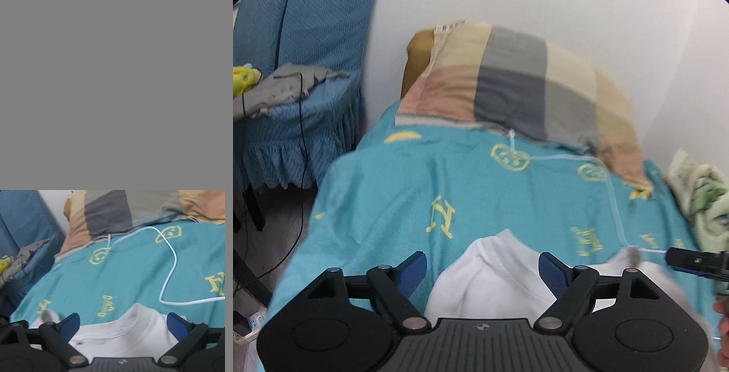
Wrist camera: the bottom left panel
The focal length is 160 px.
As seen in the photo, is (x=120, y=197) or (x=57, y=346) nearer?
(x=57, y=346)

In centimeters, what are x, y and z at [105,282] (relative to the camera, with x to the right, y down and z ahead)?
(-1.6, 0.3, 33.6)

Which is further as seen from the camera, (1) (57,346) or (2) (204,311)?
(2) (204,311)

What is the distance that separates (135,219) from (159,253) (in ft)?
0.633

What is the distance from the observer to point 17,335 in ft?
0.245

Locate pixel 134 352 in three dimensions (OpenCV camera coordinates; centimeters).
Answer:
(2.6, 8.9, 17.7)

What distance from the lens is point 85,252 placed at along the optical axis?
500mm

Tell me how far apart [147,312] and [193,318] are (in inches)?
2.65

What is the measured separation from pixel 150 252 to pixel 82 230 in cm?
32.4

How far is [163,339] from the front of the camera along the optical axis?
0.169 metres

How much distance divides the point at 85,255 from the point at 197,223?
34.5 cm

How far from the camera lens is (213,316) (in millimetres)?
184

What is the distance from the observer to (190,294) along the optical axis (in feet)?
0.733

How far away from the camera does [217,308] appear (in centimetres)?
18.9

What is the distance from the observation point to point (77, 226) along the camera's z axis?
57.6 cm

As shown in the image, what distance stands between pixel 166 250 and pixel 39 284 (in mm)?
408

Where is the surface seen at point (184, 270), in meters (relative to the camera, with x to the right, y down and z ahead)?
(0.130, -0.019, 0.262)

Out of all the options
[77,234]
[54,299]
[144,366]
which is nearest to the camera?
[144,366]

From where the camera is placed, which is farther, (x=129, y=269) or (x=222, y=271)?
(x=129, y=269)

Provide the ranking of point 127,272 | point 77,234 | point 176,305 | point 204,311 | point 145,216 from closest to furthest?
point 204,311 → point 176,305 → point 127,272 → point 145,216 → point 77,234

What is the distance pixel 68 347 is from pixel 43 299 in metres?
0.375

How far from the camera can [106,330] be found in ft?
0.762

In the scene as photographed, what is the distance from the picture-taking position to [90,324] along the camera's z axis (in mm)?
259
